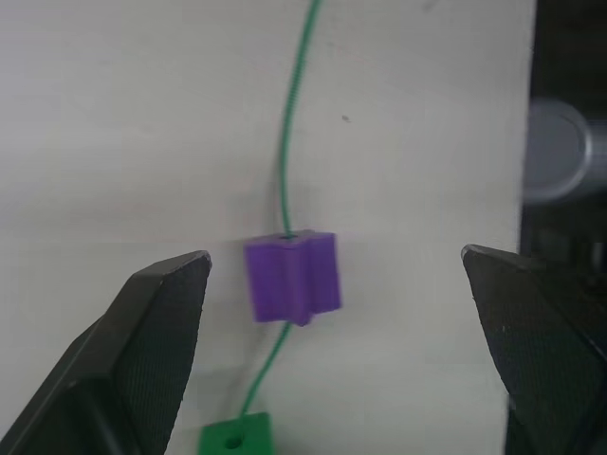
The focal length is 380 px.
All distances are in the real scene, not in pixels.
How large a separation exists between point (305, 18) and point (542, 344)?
12.7 cm

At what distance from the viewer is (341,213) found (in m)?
0.149

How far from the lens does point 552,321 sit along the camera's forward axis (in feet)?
0.218

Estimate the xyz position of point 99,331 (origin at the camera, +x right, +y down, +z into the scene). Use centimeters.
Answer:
(-3.5, 1.8, 6.3)

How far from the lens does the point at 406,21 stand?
0.477 feet

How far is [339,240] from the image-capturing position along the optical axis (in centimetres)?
14.9

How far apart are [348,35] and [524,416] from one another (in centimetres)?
13.2

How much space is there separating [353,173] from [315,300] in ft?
0.172

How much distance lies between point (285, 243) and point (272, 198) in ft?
0.084

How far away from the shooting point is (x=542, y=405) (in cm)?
6.9

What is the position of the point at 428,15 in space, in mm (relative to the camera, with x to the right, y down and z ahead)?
(49, -84, 147)

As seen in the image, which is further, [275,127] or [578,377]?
[275,127]

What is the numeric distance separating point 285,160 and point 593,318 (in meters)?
0.105

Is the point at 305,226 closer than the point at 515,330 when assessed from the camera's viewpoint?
No

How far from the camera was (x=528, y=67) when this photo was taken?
6.35 inches

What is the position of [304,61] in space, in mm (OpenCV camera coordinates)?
(0, -62, 139)

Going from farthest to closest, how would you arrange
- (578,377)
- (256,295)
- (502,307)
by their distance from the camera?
(256,295), (502,307), (578,377)

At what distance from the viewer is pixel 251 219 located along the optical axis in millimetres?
143

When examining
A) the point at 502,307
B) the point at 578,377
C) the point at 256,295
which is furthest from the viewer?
the point at 256,295

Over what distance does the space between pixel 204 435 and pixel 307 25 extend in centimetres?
16.5

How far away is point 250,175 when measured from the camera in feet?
0.463

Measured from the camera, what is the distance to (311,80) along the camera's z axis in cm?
14.0
